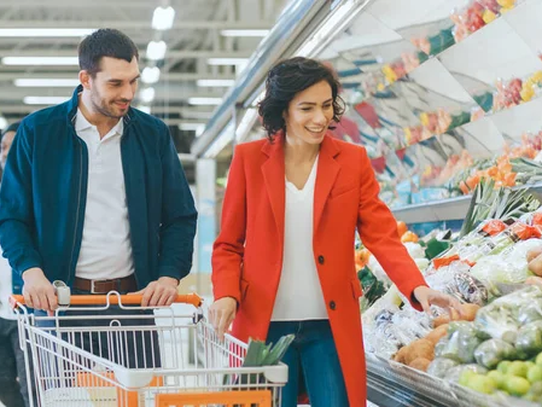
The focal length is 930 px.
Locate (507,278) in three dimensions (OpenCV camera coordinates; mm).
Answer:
(812, 257, 3219)

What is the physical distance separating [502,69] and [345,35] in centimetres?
82

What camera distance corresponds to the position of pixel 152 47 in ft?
37.3

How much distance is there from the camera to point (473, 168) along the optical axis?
4.84 meters

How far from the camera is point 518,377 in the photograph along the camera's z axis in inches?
87.5

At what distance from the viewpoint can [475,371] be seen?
2.36 metres

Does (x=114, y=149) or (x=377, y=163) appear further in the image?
(x=377, y=163)

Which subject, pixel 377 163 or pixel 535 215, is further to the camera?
pixel 377 163

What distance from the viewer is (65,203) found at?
2.70 meters

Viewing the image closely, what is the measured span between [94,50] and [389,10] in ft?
7.10

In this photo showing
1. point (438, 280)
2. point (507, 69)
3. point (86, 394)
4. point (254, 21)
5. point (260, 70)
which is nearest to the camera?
point (86, 394)

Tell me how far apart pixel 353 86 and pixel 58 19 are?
10.4 metres

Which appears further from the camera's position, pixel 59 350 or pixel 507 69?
pixel 507 69

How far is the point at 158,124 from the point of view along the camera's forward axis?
9.69ft

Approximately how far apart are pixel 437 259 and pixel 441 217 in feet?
3.67

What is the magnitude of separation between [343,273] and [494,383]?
18.7 inches

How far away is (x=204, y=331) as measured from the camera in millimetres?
2444

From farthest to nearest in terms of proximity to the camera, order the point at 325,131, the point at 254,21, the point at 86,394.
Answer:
1. the point at 254,21
2. the point at 325,131
3. the point at 86,394

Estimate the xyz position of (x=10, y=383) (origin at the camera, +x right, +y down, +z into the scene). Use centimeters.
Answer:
(-114, 79, 405)

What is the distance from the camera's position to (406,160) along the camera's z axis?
602 centimetres

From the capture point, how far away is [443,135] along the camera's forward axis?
526 cm

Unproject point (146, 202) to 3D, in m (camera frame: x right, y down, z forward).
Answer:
(-0.38, 0.00, 2.82)

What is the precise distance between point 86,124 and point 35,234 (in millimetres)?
369
